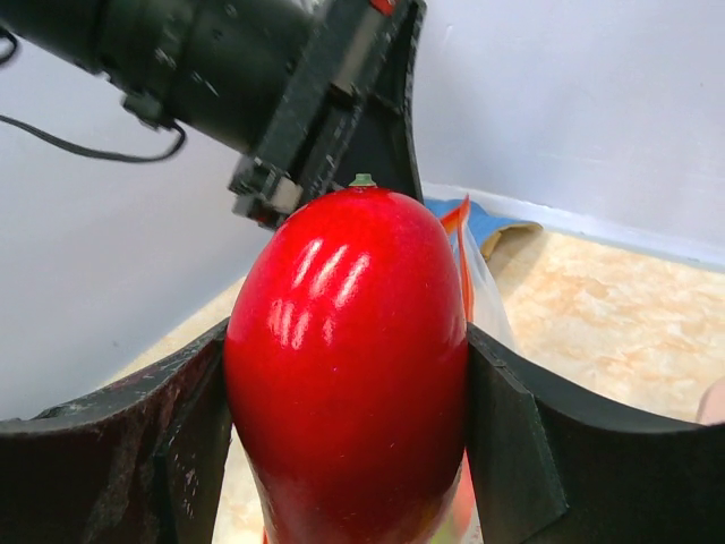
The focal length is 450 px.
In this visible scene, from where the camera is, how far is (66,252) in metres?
0.591

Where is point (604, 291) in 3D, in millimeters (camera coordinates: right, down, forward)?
(278, 19, 506)

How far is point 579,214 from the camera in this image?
61.2cm

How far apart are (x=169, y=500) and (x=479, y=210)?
596 mm

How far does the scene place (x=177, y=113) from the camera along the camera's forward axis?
6.03 inches

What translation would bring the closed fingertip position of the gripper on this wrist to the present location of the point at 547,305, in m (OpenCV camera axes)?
(0.218, 0.014, 0.363)

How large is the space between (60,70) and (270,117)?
54.1 centimetres

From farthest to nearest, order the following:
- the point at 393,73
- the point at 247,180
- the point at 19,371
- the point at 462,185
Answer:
1. the point at 462,185
2. the point at 19,371
3. the point at 393,73
4. the point at 247,180

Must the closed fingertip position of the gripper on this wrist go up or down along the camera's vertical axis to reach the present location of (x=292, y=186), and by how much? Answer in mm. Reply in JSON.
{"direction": "up", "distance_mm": 48}

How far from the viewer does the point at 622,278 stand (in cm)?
51.3

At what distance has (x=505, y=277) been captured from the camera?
56.4cm

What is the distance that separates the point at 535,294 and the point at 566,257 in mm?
78

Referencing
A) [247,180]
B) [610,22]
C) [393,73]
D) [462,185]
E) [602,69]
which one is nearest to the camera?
[247,180]

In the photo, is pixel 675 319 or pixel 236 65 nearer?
pixel 236 65

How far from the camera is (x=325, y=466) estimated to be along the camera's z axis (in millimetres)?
96

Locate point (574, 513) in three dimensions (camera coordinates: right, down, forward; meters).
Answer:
(0.036, 0.041, 0.075)

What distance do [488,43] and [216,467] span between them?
1.925ft

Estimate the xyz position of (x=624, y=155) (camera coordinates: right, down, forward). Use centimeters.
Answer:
(31.1, -14.2, 52.1)

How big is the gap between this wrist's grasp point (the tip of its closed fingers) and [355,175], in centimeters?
6.5

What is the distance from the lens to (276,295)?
100 mm

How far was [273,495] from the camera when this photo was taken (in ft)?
0.350

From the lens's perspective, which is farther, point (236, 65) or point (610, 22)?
point (610, 22)

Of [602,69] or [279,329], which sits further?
[602,69]

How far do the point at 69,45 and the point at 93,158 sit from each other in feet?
1.718

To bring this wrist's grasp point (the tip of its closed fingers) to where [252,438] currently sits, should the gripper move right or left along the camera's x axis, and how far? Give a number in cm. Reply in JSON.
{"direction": "left", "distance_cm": 2.2}

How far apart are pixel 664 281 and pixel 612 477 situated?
528 mm

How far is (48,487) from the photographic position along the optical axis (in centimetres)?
5.8
